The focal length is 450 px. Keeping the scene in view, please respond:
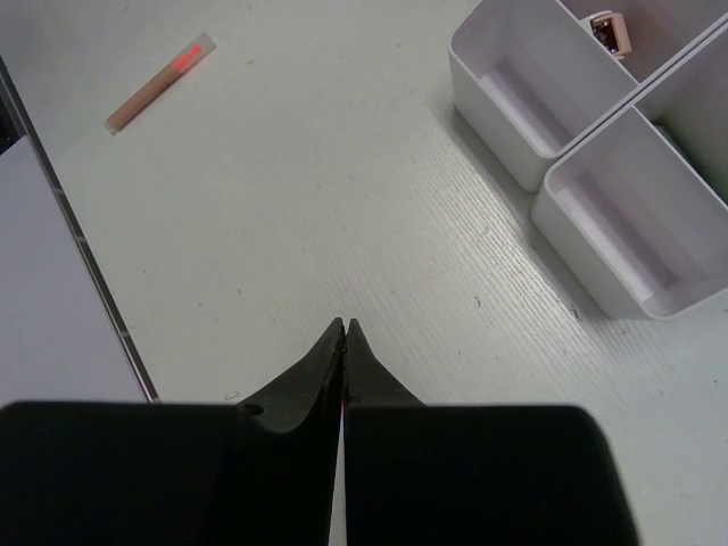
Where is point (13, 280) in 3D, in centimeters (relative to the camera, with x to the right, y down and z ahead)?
(-31.5, 0.1, 39.4)

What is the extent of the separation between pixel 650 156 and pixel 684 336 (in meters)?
0.122

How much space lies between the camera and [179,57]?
37.8 centimetres

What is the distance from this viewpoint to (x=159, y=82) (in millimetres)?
380

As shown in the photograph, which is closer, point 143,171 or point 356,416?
point 356,416

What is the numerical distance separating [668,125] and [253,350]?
31.5 centimetres

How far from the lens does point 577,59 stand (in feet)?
0.773

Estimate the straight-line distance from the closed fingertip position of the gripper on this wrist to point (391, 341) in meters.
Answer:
0.166

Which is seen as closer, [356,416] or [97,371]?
[356,416]

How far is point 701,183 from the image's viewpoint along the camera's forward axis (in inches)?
7.71

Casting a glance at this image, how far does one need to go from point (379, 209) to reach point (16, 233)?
1.097 ft

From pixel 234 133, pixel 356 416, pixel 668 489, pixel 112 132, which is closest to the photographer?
pixel 356 416

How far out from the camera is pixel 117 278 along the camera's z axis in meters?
0.370

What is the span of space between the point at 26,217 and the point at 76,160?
7.0 cm

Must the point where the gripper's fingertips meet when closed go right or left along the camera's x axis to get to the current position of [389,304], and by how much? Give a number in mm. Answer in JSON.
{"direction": "right", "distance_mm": 24}

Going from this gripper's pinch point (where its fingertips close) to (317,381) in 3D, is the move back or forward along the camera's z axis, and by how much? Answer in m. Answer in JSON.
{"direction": "back", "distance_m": 0.058}

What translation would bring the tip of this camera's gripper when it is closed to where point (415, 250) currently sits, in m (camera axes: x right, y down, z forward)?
(0.042, -0.037, 0.165)

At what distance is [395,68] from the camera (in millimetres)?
331

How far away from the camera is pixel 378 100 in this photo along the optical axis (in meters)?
0.332

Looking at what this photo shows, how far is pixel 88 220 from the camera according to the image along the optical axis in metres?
0.384

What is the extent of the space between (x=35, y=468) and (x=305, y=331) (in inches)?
11.72

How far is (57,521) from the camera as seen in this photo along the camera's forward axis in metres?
0.029

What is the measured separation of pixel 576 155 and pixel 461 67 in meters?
0.081

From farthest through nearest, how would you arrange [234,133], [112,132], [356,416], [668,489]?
[112,132]
[234,133]
[668,489]
[356,416]

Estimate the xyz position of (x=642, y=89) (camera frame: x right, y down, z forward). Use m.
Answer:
(0.130, -0.089, 0.206)

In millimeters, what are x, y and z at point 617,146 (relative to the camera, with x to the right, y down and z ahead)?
(136, -72, 238)

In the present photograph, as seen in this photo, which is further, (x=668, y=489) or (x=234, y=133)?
(x=234, y=133)
